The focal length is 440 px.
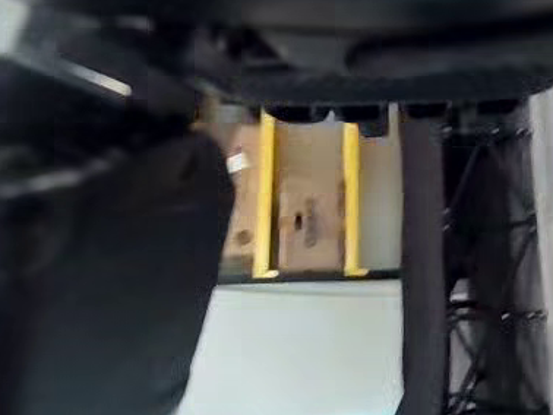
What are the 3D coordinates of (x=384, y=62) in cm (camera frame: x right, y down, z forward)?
(1.4, -1.9, 5.7)

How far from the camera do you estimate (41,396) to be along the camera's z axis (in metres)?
0.056

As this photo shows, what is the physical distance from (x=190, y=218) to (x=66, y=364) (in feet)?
0.074

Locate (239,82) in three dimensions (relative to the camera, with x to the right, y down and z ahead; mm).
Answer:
(-5, -17, 63)

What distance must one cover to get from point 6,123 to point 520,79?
65mm

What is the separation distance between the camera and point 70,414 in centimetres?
6.1

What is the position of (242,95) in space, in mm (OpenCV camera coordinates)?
(-5, -16, 67)

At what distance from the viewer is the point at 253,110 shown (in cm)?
8.0

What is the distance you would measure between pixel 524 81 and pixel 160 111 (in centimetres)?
5.2

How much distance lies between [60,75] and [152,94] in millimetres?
11

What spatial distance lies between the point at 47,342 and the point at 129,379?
0.015m

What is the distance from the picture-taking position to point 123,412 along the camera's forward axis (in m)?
0.067

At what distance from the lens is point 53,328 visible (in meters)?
0.054

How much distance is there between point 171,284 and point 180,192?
14 millimetres

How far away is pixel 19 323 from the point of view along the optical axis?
50 millimetres

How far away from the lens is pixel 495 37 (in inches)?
1.95

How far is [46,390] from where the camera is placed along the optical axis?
0.057 m

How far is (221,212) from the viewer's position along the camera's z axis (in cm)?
7.1
